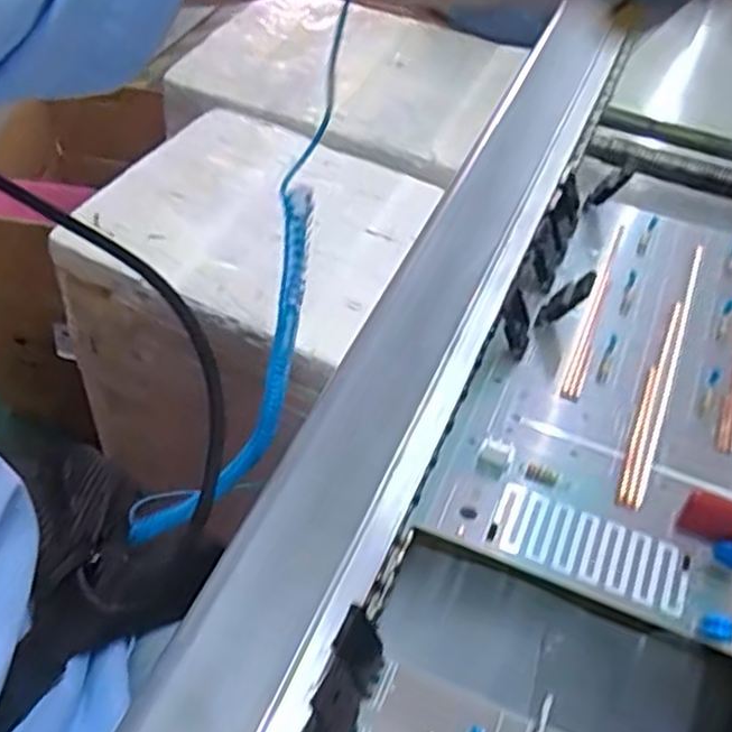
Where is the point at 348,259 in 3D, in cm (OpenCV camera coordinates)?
(-1.8, -9.6, 73.0)

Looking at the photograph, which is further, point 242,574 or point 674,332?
point 674,332

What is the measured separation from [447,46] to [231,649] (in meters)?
0.941

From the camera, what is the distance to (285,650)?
27.4cm

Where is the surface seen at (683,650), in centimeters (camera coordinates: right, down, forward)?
(13.6, 12.4, 34.3)

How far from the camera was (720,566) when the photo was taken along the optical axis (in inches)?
10.77

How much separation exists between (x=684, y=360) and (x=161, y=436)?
618 millimetres

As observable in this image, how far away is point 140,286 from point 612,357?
0.474 metres

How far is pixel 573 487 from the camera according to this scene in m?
0.292

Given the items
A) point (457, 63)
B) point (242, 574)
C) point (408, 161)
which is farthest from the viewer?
point (457, 63)

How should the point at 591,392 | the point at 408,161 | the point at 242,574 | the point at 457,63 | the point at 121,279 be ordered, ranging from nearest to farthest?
the point at 242,574
the point at 591,392
the point at 121,279
the point at 408,161
the point at 457,63

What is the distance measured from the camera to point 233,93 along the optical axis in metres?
0.927

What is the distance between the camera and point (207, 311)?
2.206 feet

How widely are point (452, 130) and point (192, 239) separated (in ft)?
1.061

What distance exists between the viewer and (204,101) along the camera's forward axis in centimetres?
92.2

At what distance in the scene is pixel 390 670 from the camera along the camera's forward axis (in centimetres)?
23.6

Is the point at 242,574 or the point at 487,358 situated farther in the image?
the point at 487,358

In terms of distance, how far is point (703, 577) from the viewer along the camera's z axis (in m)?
0.272

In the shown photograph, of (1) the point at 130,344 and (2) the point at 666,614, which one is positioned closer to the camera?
(2) the point at 666,614

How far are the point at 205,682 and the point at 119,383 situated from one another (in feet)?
1.946

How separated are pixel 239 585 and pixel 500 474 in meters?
0.106

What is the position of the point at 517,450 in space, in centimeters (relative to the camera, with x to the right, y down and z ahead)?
(5.6, 3.2, 30.0)

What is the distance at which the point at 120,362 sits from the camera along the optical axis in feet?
2.599
